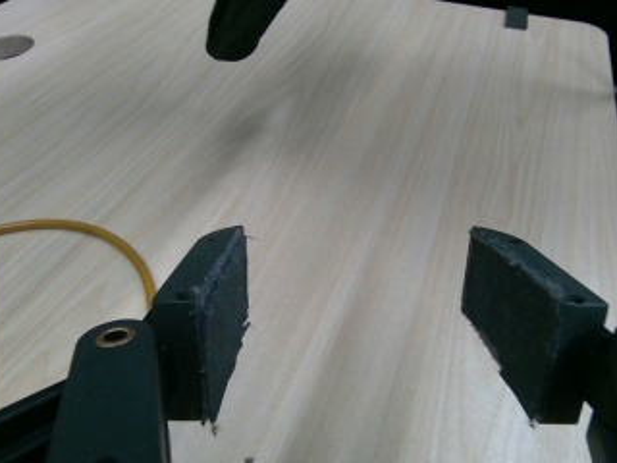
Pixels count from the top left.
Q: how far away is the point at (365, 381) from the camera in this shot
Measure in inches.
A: about 7.1 inches
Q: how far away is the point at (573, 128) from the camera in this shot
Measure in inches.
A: about 11.7 inches
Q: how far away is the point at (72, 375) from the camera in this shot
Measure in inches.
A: about 2.3 inches
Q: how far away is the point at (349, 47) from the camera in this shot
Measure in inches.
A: about 14.8 inches
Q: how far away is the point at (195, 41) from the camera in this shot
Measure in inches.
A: about 15.3 inches
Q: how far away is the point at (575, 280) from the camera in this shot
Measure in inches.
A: about 3.0 inches
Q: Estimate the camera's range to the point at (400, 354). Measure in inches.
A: about 7.4 inches
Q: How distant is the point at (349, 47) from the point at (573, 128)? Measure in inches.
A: about 7.8 inches
